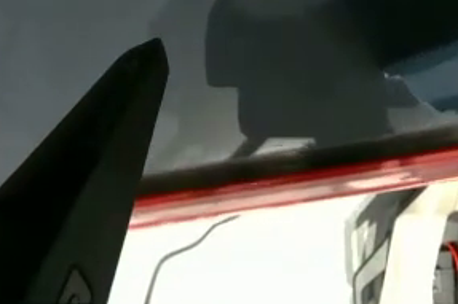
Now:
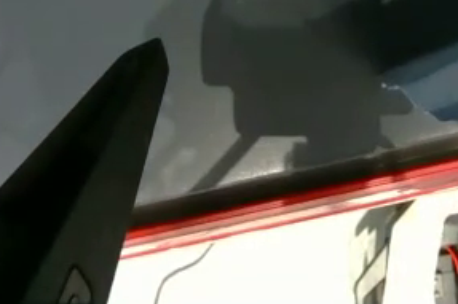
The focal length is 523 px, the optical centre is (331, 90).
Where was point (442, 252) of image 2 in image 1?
[443, 248]
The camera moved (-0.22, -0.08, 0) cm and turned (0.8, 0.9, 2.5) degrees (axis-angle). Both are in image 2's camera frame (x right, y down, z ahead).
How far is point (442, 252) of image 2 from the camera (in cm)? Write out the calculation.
Match in image 1: (443, 248)
Lens distortion: small
Without the rotation = (443, 248) rotated by (-0.8, -0.9, -2.5) degrees = (442, 251)
Parallax in y = 251 − 252 = -1 px, too small to triangulate
Depth by eye ≈ 97.2 cm
